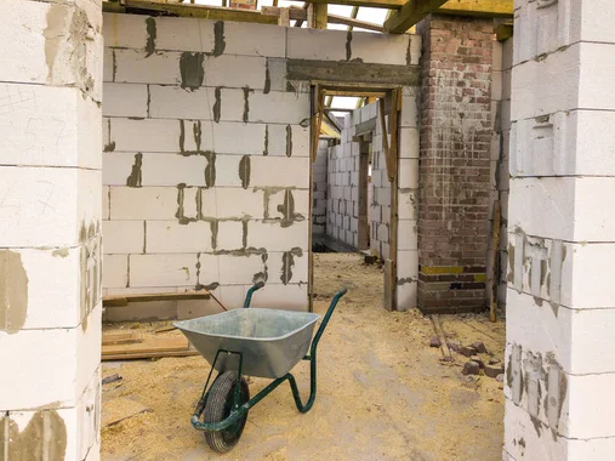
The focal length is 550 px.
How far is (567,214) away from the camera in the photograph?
90.5 inches

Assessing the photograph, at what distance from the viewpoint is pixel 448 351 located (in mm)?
5403

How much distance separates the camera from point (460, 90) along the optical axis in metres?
6.42

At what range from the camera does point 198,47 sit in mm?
6021

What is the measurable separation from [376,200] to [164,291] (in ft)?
16.9

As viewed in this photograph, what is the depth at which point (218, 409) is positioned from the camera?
330 centimetres

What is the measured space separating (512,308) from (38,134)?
2.28 m

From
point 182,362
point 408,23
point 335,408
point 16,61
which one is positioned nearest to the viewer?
point 16,61

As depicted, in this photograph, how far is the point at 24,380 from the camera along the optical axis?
211 cm

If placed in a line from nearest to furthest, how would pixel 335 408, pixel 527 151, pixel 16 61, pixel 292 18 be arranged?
pixel 16 61
pixel 527 151
pixel 335 408
pixel 292 18

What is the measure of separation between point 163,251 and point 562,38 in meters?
4.78

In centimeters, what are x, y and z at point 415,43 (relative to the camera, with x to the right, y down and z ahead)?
(129, -223, 655)

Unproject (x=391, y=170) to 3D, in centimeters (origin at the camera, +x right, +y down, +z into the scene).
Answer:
(103, -74, 676)

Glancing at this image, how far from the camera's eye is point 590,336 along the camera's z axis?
230cm

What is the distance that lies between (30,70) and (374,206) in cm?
874

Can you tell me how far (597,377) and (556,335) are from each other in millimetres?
231

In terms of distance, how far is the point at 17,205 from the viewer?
2062 mm

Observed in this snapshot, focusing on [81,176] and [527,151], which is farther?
[527,151]

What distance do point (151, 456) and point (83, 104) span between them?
85.7 inches

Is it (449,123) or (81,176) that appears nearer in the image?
(81,176)

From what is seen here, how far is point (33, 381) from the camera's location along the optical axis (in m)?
2.11

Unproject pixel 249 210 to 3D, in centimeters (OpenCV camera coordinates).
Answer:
(-66, -23, 626)

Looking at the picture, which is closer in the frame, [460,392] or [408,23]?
[460,392]
